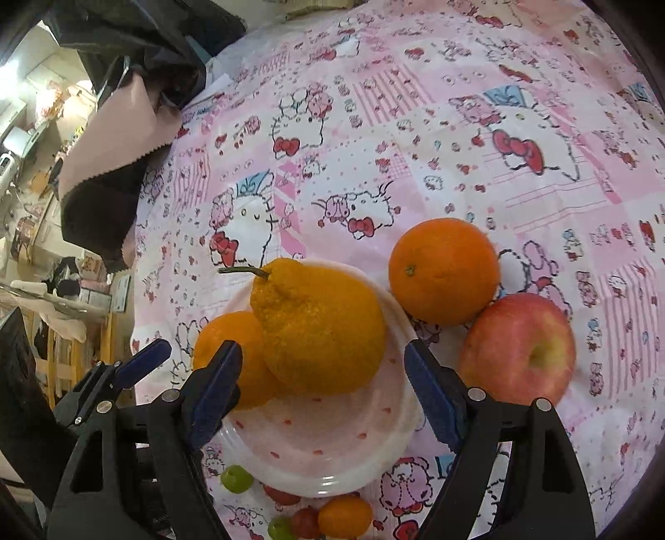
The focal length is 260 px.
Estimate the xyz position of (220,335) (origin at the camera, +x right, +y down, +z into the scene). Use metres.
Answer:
(-0.076, 0.044, 0.178)

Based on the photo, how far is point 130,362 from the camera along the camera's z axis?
0.471 ft

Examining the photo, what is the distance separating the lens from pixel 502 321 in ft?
0.361

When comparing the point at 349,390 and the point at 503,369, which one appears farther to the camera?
the point at 349,390

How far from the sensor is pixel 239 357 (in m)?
0.109

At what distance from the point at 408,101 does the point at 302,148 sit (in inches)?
5.56

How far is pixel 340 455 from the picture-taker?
0.554 ft

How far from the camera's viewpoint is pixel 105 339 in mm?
1069

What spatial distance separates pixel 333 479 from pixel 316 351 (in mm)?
118

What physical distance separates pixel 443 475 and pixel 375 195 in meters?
0.248

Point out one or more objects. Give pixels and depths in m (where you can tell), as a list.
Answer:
- stemmed orange (320, 328): 0.135 m
- plate (333, 453): 0.174 m
- red apple (520, 349): 0.099 m
- tiny orange fruit (345, 517)
- round orange (257, 367): 0.171 m

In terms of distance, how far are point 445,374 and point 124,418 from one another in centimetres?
12.1

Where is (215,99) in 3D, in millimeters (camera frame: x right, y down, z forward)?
(-255, -420, 464)

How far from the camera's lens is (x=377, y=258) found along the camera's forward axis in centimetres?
20.8

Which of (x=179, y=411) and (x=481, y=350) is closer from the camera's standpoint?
(x=179, y=411)

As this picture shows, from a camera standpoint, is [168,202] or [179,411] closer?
[179,411]

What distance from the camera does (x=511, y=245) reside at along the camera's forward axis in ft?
0.523

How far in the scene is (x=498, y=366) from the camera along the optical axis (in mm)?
104
